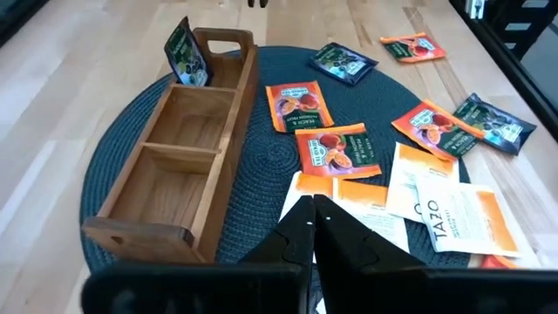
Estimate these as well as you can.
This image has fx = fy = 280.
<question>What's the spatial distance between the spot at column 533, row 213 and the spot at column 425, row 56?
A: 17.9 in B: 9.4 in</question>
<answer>B</answer>
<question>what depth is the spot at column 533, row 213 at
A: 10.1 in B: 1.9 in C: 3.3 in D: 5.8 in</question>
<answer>A</answer>
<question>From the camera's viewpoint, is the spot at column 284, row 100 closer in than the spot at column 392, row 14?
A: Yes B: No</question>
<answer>A</answer>
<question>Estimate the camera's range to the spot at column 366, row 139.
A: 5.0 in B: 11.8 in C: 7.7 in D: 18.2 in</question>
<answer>B</answer>
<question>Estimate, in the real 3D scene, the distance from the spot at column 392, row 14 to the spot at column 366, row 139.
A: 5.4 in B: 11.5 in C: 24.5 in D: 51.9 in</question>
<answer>B</answer>
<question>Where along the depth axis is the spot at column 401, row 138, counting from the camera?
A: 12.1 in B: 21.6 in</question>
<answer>A</answer>
